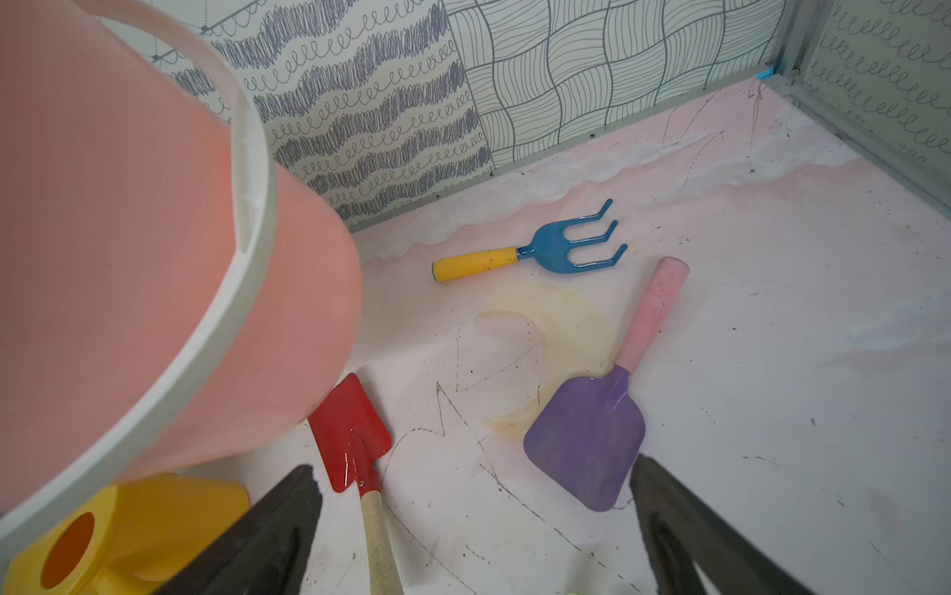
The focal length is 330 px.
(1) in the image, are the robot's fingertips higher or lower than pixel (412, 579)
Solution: Higher
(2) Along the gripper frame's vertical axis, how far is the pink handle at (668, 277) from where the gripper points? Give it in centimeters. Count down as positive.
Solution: +3.0
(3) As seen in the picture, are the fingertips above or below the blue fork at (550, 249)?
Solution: Below
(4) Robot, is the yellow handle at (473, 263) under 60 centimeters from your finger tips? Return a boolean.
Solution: True
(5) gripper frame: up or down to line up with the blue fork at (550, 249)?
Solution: down
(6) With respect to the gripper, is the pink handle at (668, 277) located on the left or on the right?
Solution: right
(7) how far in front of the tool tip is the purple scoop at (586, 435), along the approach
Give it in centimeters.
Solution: 12.6
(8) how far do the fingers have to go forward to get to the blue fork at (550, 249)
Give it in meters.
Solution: 0.290
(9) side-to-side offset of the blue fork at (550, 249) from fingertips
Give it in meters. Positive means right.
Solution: +0.085
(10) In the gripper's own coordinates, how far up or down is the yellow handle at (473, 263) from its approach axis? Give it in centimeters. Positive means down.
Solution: +5.7
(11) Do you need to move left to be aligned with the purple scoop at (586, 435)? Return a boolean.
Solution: False
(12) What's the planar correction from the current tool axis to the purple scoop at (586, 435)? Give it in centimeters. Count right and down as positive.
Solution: (+9.0, +12.5)
